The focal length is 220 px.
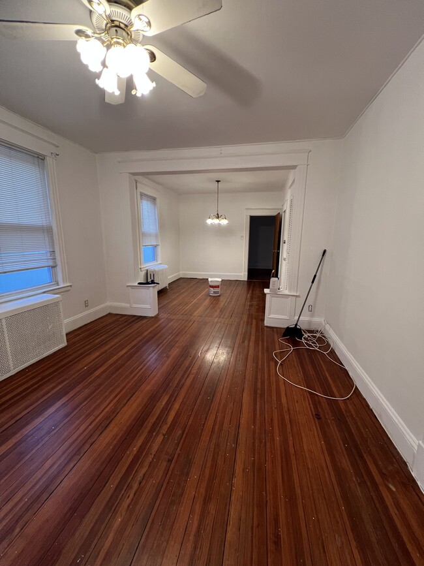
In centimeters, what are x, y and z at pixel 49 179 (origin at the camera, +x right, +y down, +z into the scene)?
(-209, -132, 279)

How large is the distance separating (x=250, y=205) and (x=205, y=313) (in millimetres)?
3936

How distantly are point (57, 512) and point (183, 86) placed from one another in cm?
260

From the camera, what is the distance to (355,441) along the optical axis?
1478mm

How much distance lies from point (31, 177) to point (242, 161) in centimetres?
270

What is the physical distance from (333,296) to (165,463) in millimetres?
2573

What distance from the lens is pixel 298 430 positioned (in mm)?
1562

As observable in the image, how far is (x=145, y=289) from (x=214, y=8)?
3309 mm

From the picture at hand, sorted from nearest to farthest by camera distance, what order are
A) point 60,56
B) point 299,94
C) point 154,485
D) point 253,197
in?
point 154,485 → point 60,56 → point 299,94 → point 253,197

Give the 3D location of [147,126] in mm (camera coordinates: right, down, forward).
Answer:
(-764, -1853, 2584)

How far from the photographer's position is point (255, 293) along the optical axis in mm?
5422

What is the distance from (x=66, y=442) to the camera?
1.47 meters

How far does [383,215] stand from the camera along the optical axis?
1747 millimetres

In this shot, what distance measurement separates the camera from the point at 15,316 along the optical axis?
2.15 m

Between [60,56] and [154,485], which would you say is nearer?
[154,485]

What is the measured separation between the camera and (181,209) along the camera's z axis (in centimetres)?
697

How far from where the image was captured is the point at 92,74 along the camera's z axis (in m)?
1.74

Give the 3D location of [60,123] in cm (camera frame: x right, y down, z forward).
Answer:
(-179, -187, 256)

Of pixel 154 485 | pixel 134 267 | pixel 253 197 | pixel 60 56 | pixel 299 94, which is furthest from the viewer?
pixel 253 197

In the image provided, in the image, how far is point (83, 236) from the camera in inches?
132

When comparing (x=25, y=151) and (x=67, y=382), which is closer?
(x=67, y=382)

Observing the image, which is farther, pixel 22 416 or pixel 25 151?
pixel 25 151

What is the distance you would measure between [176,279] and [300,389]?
546 centimetres
